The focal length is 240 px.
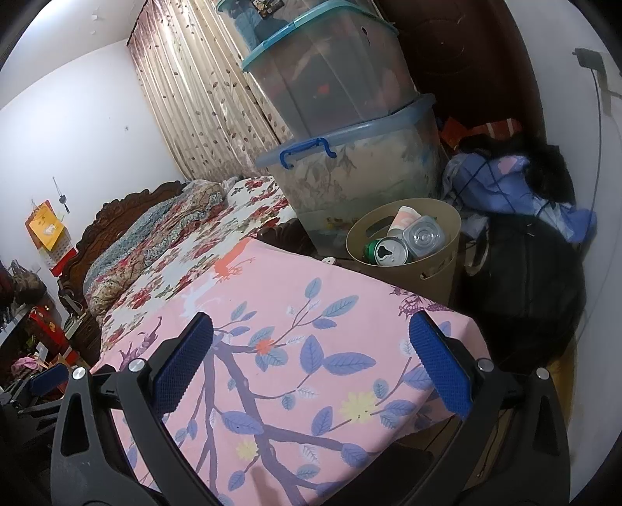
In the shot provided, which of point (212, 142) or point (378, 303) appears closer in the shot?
point (378, 303)

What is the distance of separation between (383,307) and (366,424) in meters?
0.137

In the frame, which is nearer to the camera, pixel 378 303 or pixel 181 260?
pixel 378 303

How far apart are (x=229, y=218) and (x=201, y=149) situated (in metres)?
1.052

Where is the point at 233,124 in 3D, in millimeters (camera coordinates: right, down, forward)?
(-569, -922, 1520)

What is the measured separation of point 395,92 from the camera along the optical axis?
1.699 ft

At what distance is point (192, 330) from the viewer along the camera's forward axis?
0.299ft

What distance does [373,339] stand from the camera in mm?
238

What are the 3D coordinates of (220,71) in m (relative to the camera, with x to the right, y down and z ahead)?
(-0.627, -1.246, 1.236)

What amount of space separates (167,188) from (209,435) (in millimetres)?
2664

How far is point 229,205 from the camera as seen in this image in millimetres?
1634

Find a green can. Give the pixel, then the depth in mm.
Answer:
(387,249), 364 mm

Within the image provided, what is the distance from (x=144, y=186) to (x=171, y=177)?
0.338 metres

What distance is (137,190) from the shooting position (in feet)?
6.584

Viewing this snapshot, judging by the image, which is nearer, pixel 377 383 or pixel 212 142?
pixel 377 383

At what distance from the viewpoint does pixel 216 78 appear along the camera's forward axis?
1.301m

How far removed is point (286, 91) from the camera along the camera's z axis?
0.542 meters

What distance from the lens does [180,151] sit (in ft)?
7.021
